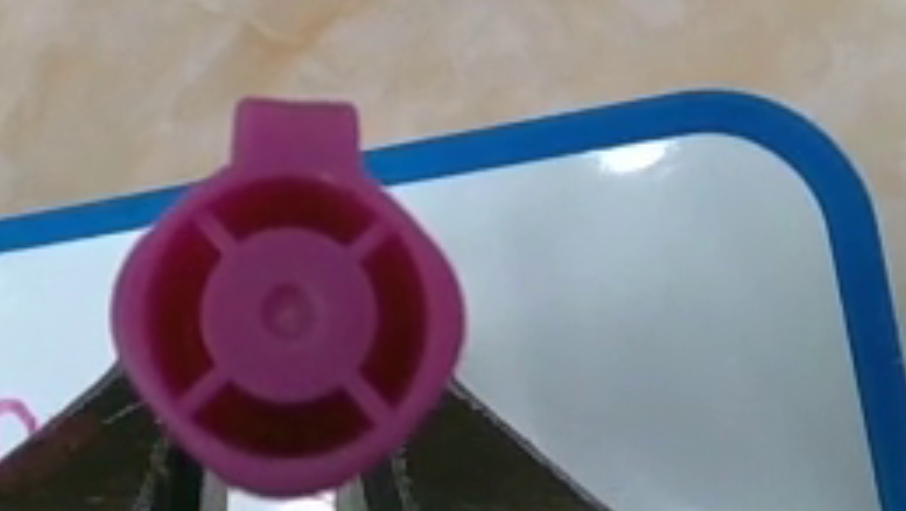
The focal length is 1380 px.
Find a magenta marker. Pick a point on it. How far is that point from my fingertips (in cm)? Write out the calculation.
Where the fingertips would meet: at (294, 292), depth: about 14.9 cm
Magenta marker: at (285, 313), depth: about 7.4 cm
Ahead = object depth - fingertip depth = 7.4 - 14.9 = -7.5 cm
Right of the fingertips: about 0.1 cm
Down from the fingertips: about -0.9 cm
Distance = sqrt(ahead^2 + right^2 + down^2) = sqrt((-7.5)^2 + 0.1^2 + (-0.9)^2) = 7.6 cm
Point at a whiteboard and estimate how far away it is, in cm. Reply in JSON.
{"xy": [666, 260], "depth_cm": 18.4}
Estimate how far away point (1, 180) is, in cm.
45.9
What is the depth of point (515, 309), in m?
0.193
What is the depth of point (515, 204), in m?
0.193
